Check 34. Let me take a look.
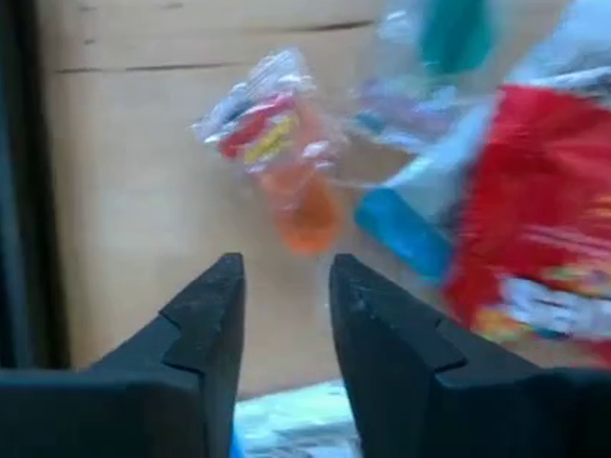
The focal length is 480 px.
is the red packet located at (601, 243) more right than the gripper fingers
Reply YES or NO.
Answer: YES.
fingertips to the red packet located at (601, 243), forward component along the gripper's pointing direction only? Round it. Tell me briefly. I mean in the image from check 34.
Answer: Roughly 1 cm.
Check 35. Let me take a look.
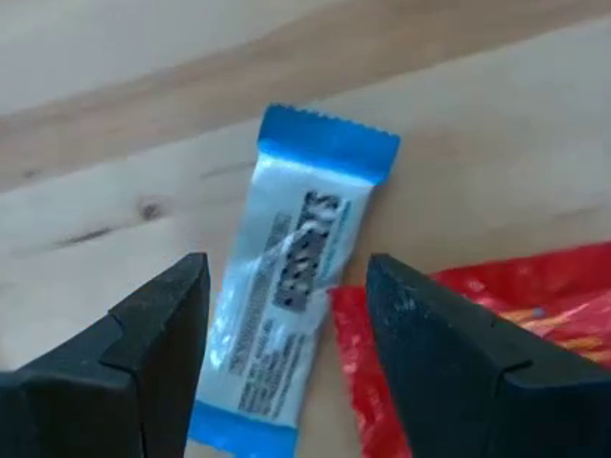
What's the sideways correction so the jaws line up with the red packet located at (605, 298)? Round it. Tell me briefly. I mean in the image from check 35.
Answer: Estimate: 8 cm to the right.
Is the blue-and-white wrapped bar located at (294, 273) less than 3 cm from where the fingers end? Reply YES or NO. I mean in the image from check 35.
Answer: YES.
